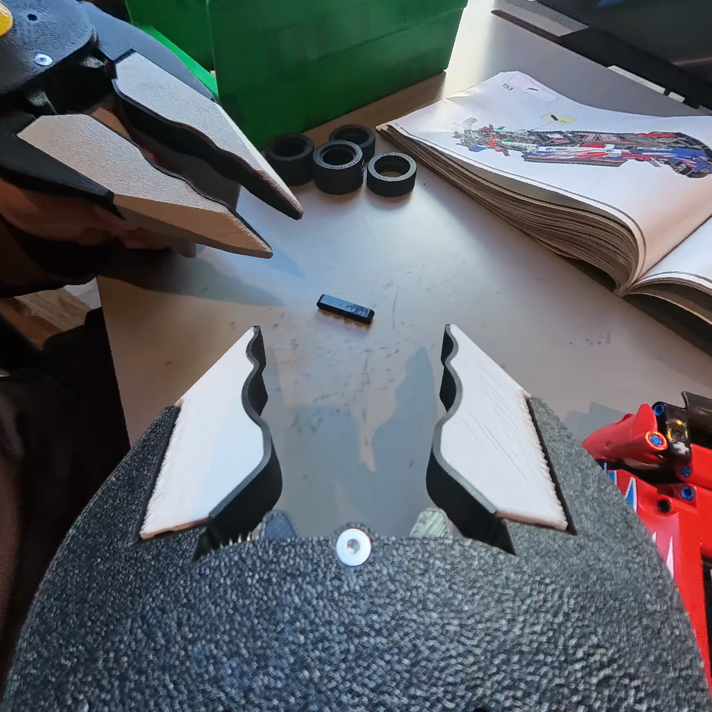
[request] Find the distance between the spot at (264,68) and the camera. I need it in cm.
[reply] 24.1 cm
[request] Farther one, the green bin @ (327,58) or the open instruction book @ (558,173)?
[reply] the green bin
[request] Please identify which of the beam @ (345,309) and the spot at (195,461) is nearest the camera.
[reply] the spot at (195,461)
